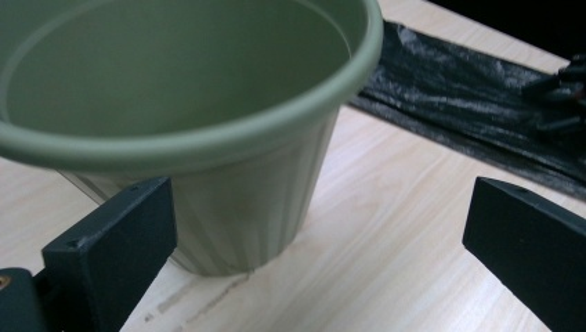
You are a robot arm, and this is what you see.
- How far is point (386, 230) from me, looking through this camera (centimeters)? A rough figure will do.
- I'd say 30 centimeters.
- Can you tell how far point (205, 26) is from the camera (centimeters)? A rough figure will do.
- Approximately 26 centimeters.
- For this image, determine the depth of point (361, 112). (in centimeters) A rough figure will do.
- Approximately 40 centimeters.
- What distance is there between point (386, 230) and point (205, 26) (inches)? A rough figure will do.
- ~10 inches
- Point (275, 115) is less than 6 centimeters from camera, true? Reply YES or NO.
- NO
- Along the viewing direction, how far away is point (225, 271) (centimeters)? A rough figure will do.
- 25 centimeters from the camera.
